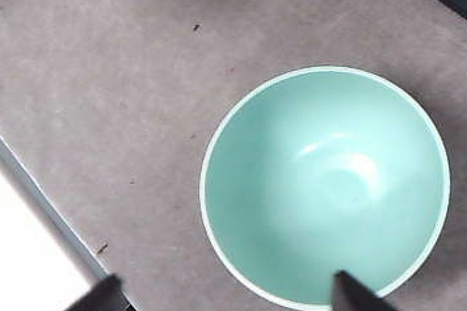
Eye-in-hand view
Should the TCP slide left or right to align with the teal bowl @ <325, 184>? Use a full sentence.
In this image, the teal bowl @ <325, 184> sits on the gripper's right.
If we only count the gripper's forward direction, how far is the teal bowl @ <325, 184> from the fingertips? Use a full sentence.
The approach-axis offset between the TCP and the teal bowl @ <325, 184> is 195 mm.
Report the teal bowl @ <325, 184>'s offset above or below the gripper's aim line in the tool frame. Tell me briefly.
Shift 64 mm down.
